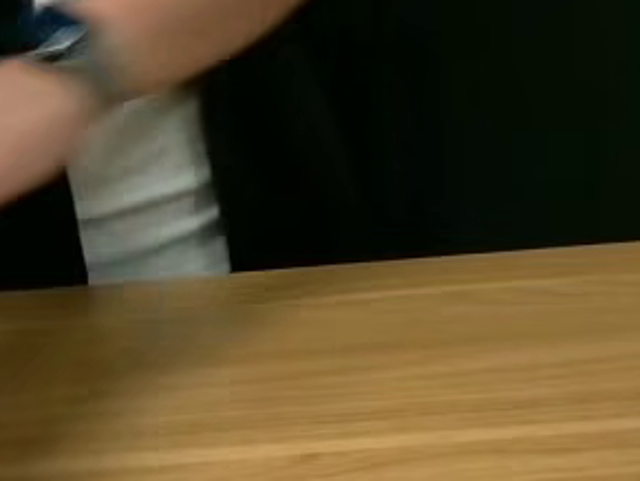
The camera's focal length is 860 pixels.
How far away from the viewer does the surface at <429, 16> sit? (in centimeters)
79.0

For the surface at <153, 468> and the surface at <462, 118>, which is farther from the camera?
surface at <462, 118>

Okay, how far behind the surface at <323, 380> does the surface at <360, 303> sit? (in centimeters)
8.7

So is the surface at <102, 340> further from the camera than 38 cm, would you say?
yes

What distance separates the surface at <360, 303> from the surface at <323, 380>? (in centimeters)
9.8

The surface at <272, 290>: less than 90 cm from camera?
yes

